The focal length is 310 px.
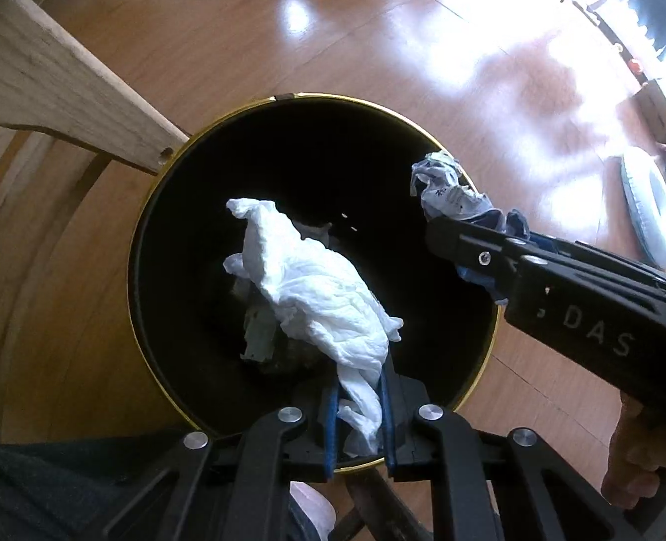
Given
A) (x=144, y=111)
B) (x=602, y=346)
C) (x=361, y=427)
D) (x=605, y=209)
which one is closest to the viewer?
(x=602, y=346)

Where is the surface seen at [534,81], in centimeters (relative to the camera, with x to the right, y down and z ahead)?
(60.9, -60.0, 66.2)

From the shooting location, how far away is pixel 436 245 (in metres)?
0.135

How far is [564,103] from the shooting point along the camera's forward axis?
687 mm

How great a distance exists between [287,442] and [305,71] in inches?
23.87

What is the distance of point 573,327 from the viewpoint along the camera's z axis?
69mm

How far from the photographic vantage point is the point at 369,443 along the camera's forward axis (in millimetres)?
82

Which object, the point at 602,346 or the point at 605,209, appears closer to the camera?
the point at 602,346

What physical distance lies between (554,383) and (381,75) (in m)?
0.775

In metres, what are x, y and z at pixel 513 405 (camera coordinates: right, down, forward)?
(0.360, 0.272, 0.495)

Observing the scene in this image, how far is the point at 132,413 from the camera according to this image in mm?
365

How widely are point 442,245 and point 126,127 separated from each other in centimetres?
17.4

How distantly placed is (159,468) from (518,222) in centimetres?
15.6

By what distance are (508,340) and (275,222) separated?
561 mm

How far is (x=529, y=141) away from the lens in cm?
60.1

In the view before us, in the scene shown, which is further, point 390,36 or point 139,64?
point 390,36

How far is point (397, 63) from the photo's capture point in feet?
1.801

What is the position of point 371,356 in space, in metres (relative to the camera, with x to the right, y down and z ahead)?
(0.012, 0.027, 0.092)

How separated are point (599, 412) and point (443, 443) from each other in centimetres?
97.4

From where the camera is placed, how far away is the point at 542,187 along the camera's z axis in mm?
587

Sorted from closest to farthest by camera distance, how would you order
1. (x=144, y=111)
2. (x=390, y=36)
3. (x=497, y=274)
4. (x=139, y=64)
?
(x=497, y=274)
(x=144, y=111)
(x=139, y=64)
(x=390, y=36)

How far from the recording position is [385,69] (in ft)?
1.771
